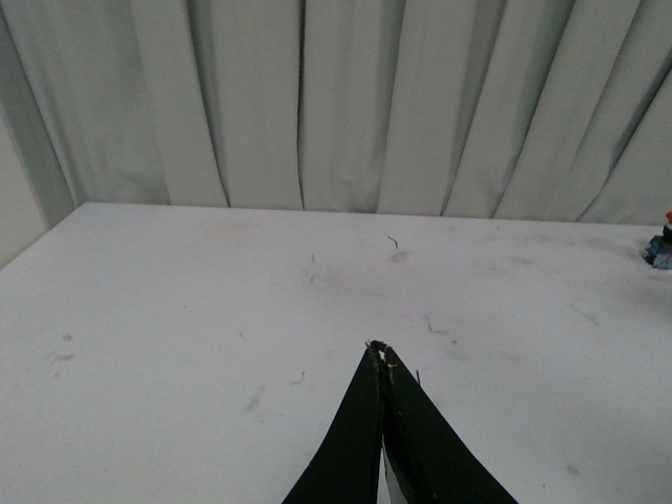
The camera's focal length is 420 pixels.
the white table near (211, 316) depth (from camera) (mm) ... 476
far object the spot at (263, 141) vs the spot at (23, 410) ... spot at (263, 141)
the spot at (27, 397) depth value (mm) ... 376
